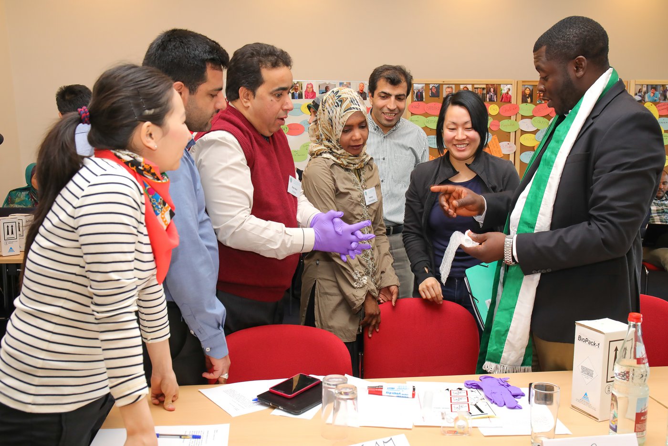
Does a 10 centimeters opening suffice to grasp the white cardboard box seen at <596, 365> across its width? Reply YES or NO. Answer: YES
How long is the white cardboard box seen at <596, 365>, as best you can tell? Report lengths in cm. Just the number. Answer: 21
Determine the physical width of the purple latex glove on hand seen at <339, 235>. Report lengths in cm. Just the number. Answer: 11
How long is the tall clear glass seen at <329, 407>? Report lengths in cm. Just the number. Answer: 14
